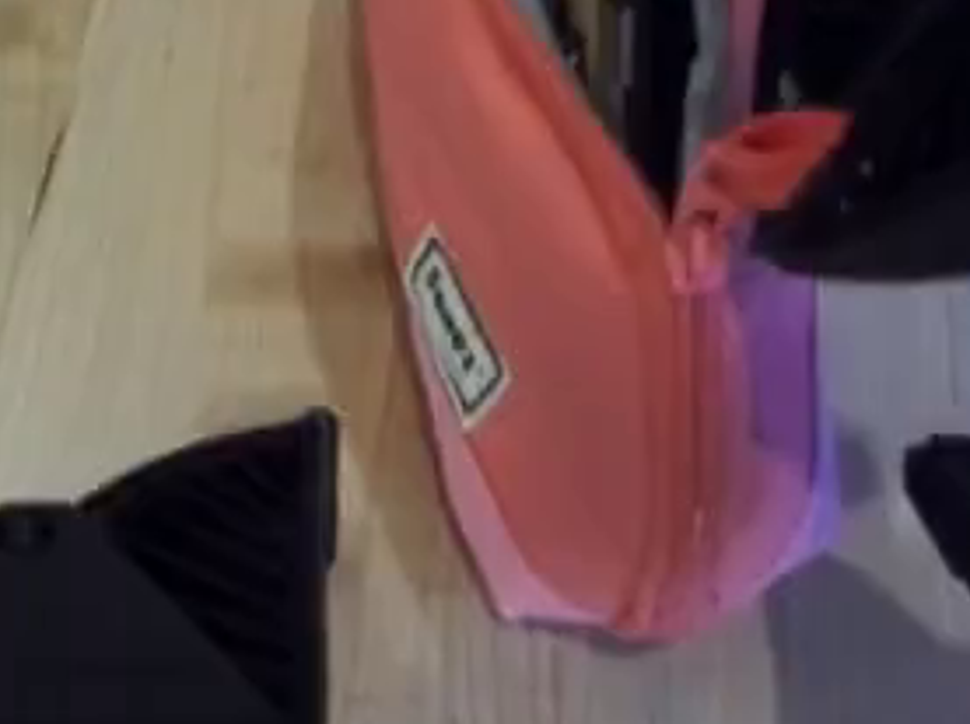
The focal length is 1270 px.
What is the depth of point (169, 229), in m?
0.31
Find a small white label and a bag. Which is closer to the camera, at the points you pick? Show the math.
Small white label: pixel (453, 327), depth ≈ 25.2 cm
Bag: pixel (579, 260), depth ≈ 20.7 cm
Compare the depths: 20.7 < 25.2
Closer to the camera: bag
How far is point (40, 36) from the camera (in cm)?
33.5
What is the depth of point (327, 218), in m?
0.31
